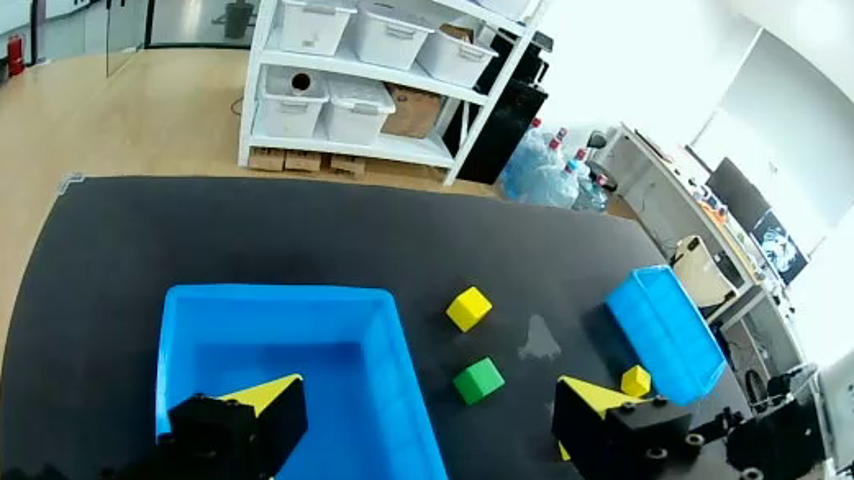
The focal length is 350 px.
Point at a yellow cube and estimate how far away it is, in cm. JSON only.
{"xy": [469, 307], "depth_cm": 34.8}
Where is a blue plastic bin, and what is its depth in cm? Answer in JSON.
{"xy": [663, 323], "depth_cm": 40.6}
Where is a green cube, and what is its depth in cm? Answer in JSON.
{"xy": [481, 379], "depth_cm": 29.4}
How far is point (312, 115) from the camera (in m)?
1.34
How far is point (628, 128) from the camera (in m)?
2.46
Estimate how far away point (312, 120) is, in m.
1.36
